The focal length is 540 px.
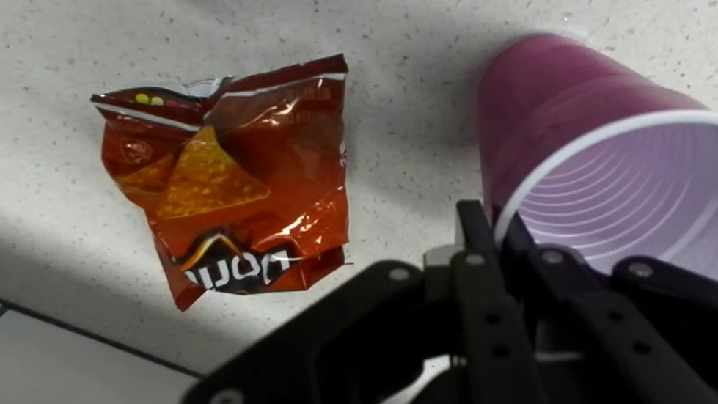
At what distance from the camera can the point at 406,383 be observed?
0.404 feet

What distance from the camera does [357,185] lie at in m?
0.291

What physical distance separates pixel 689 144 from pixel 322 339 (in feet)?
0.479

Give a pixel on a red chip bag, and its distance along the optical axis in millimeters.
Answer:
(244, 163), 228 millimeters

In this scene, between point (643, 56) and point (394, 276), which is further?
point (643, 56)

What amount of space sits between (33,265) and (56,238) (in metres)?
0.037

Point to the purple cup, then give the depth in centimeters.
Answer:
(552, 90), 16.6 centimeters

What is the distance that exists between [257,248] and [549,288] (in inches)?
6.52

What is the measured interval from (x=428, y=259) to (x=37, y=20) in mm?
238

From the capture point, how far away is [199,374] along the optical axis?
1.333 feet

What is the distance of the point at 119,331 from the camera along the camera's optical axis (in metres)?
0.393

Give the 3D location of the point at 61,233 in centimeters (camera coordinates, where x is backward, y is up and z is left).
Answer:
(-34.6, -1.9, 18.4)

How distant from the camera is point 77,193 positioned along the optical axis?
0.325 metres

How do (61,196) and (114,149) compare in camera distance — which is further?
(61,196)

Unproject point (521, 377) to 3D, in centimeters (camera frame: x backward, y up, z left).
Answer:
(-8.1, -2.7, -2.5)

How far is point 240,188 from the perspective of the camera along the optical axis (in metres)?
0.233

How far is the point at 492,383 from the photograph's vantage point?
80 mm

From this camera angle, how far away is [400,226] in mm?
300

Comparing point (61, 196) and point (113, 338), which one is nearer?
point (61, 196)
